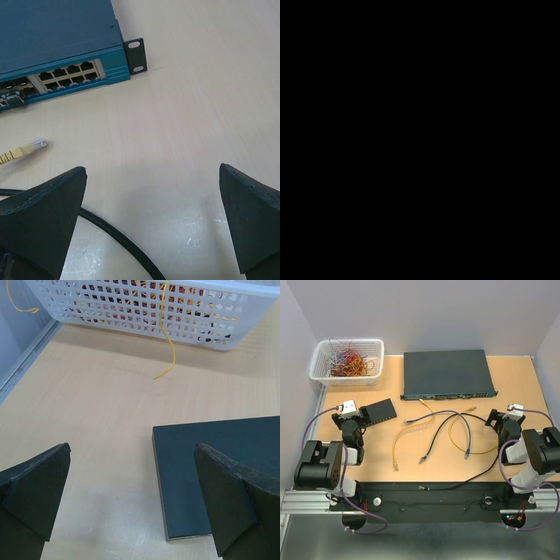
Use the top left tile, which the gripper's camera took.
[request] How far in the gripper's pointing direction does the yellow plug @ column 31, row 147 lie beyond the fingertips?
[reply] Only counting the approach direction, the yellow plug @ column 31, row 147 is forward of the fingertip plane by 0.050m.
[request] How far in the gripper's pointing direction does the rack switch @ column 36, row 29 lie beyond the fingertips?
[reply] Only counting the approach direction, the rack switch @ column 36, row 29 is forward of the fingertip plane by 0.162m.
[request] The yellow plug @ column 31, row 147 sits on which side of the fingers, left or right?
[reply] In the photo, the yellow plug @ column 31, row 147 is found to the left of the gripper.
